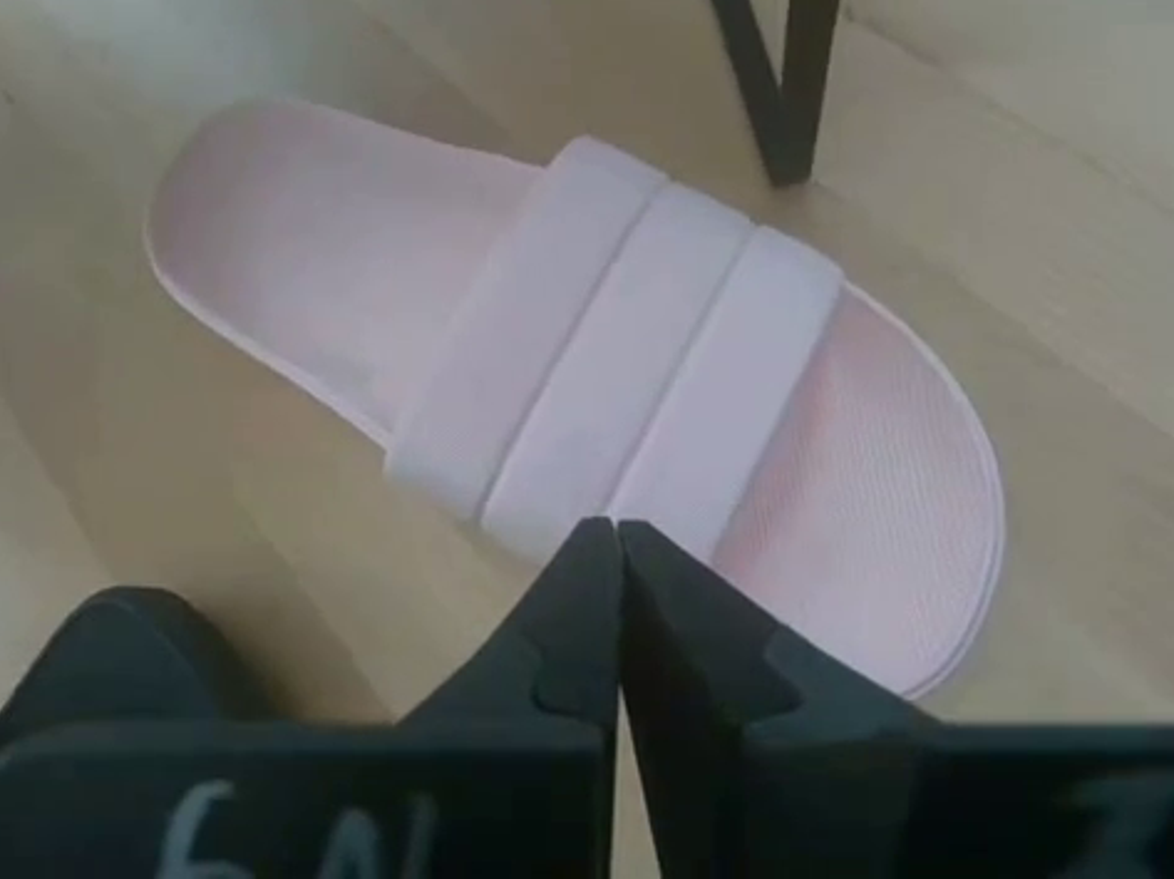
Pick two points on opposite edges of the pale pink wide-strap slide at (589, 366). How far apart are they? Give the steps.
Real size ≈ 8.9 cm
Edges: (502, 539), (680, 187)
Size in pixels = √((680 − 502)² + (539 − 187)²) = 394 px
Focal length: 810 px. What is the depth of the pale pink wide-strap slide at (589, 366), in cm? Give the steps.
Depth = focal length × real size / size in pixels = 810 × 8.9 / 394 = 18.3 cm
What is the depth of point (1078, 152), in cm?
20.6
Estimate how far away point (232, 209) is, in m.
0.241
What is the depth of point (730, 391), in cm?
16.8
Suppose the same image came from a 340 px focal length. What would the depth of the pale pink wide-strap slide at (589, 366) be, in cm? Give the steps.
Depth = focal length × real size / size in pixels = 340 × 8.9 / 394 = 7.7 cm
